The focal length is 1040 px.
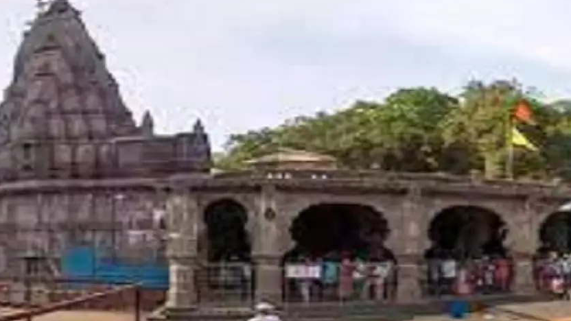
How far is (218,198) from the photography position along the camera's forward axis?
23.9m

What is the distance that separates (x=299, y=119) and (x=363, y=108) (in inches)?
232

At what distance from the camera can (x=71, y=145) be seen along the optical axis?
32987 millimetres

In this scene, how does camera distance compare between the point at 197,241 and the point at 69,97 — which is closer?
the point at 197,241

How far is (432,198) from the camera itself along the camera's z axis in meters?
25.4

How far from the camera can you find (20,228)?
1272 inches

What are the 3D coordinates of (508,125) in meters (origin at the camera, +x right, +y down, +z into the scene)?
(8.18, -1.29, 38.06)

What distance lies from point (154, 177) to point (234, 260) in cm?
614

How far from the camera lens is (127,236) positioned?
102 feet

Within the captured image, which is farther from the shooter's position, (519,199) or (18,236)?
(18,236)

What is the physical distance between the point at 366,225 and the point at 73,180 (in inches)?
396

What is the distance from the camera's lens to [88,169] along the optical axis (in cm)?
3254

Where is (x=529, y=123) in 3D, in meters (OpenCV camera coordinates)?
(9.25, -1.39, 39.40)

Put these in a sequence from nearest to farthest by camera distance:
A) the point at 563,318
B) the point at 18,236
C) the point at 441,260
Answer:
the point at 563,318, the point at 441,260, the point at 18,236

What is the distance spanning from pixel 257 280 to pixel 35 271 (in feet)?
35.2

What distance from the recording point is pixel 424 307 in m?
24.6

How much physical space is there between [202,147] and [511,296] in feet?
36.0

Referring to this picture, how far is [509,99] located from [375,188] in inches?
732

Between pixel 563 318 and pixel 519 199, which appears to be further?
pixel 519 199

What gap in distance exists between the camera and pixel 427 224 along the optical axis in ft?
82.9

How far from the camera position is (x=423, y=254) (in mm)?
25179

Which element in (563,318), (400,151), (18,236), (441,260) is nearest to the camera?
(563,318)

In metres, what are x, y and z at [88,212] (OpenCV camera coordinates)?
(-5.95, 1.59, 31.52)
